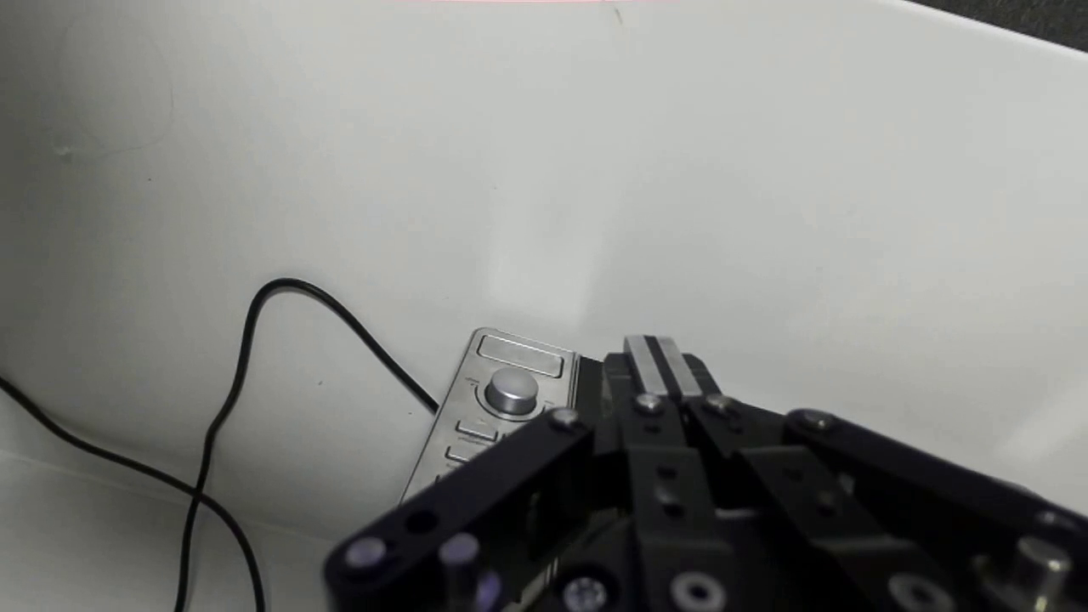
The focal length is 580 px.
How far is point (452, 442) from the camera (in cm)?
32.0
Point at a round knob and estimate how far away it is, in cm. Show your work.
Location: (511, 390)
Edges: (486, 386), (536, 396)
Span in pixels = sqrt((536 - 486)^2 + (396 - 386)^2) = 51 px
Physical span ≈ 3.1 cm
Depth = focal length * physical span / span in pixels = 580 * 3.1 / 51 = 35.3 cm
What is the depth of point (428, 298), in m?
0.442
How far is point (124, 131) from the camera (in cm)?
40.9
